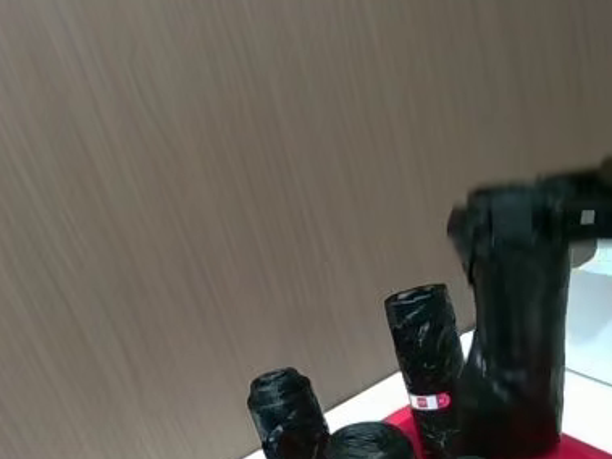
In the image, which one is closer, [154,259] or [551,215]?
[551,215]

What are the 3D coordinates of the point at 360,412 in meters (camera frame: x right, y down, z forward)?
(0.055, 0.186, 0.633)

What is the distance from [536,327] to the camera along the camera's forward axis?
0.33m

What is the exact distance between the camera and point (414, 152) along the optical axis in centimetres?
65.2

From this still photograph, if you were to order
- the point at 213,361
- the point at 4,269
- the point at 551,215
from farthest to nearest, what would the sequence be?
the point at 213,361, the point at 4,269, the point at 551,215

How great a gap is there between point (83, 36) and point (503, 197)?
1.166 ft

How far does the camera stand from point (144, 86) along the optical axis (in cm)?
52.8

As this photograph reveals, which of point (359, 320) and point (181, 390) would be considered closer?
point (181, 390)

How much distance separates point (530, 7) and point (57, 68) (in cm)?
48.8

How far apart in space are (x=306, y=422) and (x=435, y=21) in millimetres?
434

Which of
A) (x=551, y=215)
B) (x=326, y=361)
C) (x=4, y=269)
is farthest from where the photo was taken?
(x=326, y=361)

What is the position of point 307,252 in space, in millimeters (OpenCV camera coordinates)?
(1, 23, 611)

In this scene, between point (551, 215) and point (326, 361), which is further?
point (326, 361)

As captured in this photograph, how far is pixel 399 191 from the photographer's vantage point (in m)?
0.65

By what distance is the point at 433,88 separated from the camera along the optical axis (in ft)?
2.14

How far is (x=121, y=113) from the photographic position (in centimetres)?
52.2

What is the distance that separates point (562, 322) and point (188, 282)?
1.080 feet

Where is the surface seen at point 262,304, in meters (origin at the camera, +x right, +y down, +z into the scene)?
(-0.041, 0.071, 0.594)

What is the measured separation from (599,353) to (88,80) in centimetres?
47.8

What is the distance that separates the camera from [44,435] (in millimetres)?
513

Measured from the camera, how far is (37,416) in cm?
51.0

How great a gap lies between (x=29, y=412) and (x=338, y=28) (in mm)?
430

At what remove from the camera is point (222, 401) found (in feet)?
1.92
